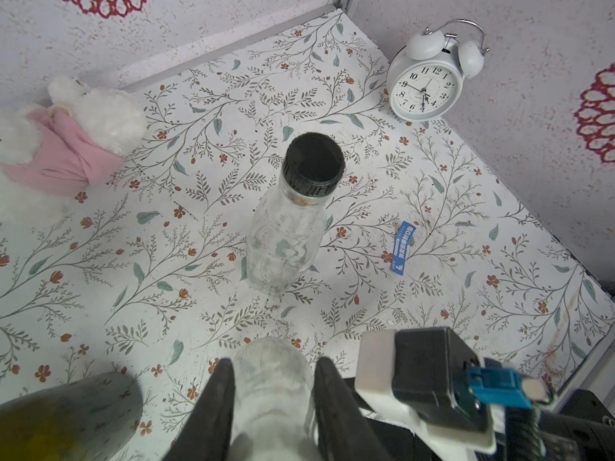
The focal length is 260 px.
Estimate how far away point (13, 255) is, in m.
0.339
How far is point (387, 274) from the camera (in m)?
0.374
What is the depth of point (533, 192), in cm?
48.2
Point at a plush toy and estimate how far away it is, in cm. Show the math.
Location: (34, 153)
Edge pixels: (29, 106), (33, 224)
Apparent span = sqrt((33 - 29)^2 + (224 - 106)^2) = 118 px
True span ≈ 13.6 cm
Distance = focal length * true span / apparent span = 260 * 13.6 / 118 = 30.0 cm
